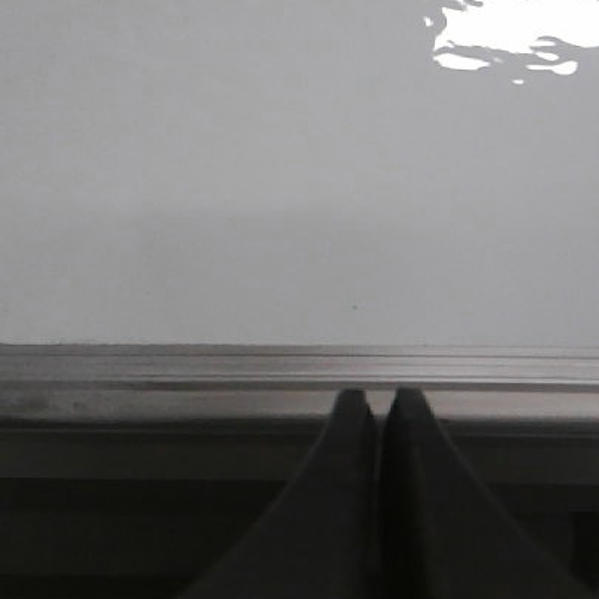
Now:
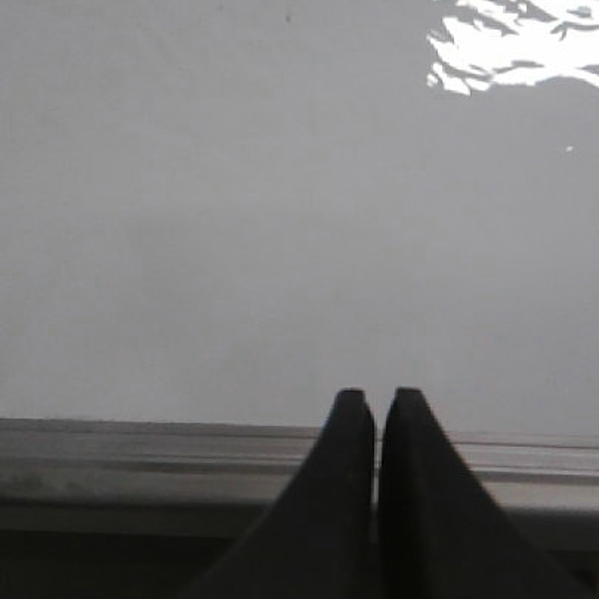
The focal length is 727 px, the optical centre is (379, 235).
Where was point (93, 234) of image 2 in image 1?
[92, 162]
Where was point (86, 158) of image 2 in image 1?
[83, 87]
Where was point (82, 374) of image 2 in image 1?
[85, 300]
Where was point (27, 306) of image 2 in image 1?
[29, 234]
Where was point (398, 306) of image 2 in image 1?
[398, 225]
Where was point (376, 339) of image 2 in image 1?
[377, 258]
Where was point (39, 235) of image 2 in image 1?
[38, 164]
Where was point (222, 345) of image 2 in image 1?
[224, 268]
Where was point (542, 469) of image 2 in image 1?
[545, 379]
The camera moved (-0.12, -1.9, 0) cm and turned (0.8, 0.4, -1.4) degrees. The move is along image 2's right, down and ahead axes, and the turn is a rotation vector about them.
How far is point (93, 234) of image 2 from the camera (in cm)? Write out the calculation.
In image 1: (92, 162)
Lens distortion: small
With the camera's turn undone = (92, 162) rotated by (-0.8, -0.4, 1.4) degrees = (88, 165)
Disparity in y = 165 - 234 = -69 px
Pixels from centre = 165 - 235 = -70 px
Depth = (focal length * move down - pixels from centre * move ahead) / disparity = (727 * (-1.9) - (-70) * 0) / (-69) = (-1381.3 - 0) / (-69) = -1381.3 / (-69) = 20.0 cm
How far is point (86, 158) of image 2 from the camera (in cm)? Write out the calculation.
In image 1: (83, 87)
Lens distortion: small
With the camera's turn undone = (83, 87) rotated by (-0.8, -0.4, 1.4) degrees = (81, 90)
Disparity in y = 90 - 158 = -68 px
Pixels from centre = 90 - 235 = -145 px
Depth = (focal length * move down - pixels from centre * move ahead) / disparity = (727 * (-1.9) - (-145) * 0) / (-68) = (-1381.3 - 0) / (-68) = -1381.3 / (-68) = 20.3 cm
